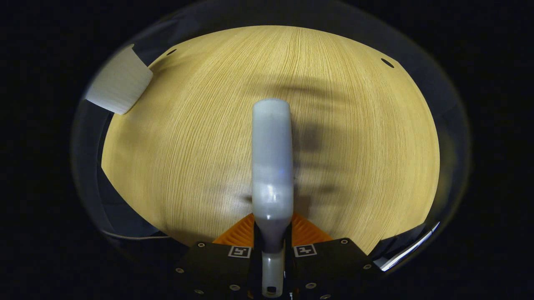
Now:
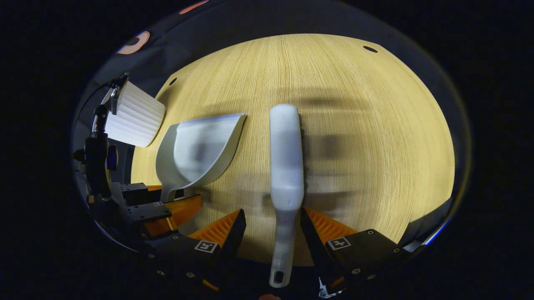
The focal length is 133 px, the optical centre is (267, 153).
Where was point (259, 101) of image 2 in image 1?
[255, 83]
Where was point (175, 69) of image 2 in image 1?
[179, 41]
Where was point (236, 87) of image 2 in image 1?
[234, 65]
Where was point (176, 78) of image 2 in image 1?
[175, 49]
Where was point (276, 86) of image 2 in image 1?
[278, 71]
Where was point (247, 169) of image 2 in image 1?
[223, 158]
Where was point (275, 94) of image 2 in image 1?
[275, 79]
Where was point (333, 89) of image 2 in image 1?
[339, 89]
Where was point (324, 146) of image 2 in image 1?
[316, 147]
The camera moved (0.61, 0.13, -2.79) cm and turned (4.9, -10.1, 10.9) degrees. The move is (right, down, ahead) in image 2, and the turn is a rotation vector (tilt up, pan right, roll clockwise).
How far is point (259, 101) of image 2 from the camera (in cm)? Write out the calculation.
Match in image 1: (255, 83)
Lens distortion: too large to triangulate
Depth by eye ≈ 20.3 cm
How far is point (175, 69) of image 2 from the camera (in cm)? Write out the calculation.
Match in image 1: (179, 41)
Lens distortion: too large to triangulate
Depth by eye ≈ 37.5 cm
